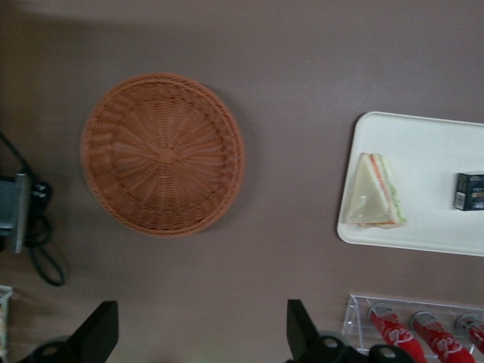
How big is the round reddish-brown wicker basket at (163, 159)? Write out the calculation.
Actual span ≈ 29.1 cm
Opposite edges: (94, 108), (232, 200)
Apparent span = √((232 - 94)² + (200 - 108)²) = 166 px
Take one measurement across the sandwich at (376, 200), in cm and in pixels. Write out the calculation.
Actual span ≈ 14.4 cm
Opposite edges: (374, 226), (380, 154)
Apparent span = √((380 - 374)² + (226 - 154)²) = 72 px
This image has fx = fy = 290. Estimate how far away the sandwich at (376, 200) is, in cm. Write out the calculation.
Distance = focal length × actual span / apparent span = 290 × 14.4 / 72 = 58.0 cm
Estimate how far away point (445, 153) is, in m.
0.572
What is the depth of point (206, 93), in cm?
50.0
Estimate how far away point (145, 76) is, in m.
0.497
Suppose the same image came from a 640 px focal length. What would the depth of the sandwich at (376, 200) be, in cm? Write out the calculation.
Distance = focal length × actual span / apparent span = 640 × 14.4 / 72 = 128.0 cm
